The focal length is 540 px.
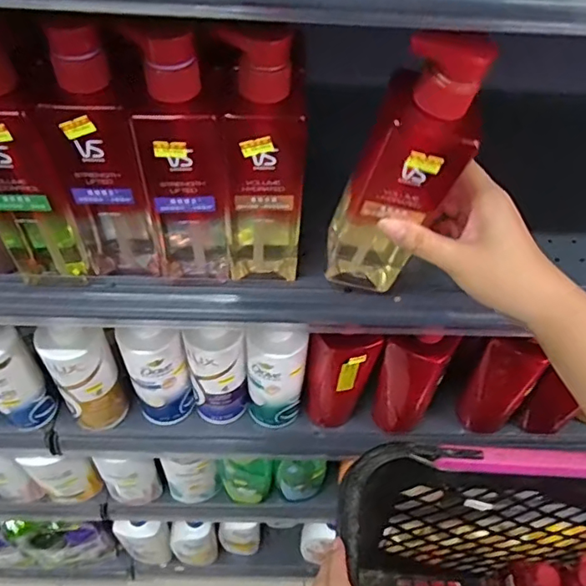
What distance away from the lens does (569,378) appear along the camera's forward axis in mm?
380

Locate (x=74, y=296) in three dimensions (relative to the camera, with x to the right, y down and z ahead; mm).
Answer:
(-199, 3, 490)

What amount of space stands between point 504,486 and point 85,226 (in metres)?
0.57

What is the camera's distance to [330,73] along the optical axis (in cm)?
65.9

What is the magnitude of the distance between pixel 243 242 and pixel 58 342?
0.27 metres

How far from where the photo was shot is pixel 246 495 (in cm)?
95.2

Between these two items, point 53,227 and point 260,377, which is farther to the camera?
point 260,377

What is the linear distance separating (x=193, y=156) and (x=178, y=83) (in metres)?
0.05

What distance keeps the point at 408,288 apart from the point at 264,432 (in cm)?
38.5

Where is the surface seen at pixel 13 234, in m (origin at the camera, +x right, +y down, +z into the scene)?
(-0.238, -0.049, 0.457)

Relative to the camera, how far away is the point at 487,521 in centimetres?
77.5

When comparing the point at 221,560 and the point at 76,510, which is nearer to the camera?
the point at 76,510

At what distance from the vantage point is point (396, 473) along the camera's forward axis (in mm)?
662

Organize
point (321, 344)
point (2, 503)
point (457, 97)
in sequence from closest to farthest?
point (457, 97) → point (321, 344) → point (2, 503)

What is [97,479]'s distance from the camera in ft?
3.13

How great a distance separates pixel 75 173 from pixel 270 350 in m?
0.30

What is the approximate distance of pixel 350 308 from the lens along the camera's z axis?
508mm

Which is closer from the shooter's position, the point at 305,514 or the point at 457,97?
the point at 457,97

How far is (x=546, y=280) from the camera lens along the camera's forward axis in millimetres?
372

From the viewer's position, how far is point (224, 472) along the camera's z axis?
0.93 metres

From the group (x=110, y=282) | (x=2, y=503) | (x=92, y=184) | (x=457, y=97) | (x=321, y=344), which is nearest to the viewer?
(x=457, y=97)

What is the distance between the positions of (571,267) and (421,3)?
13.78 inches

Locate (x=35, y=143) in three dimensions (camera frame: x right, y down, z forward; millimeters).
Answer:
(-177, -103, 370)
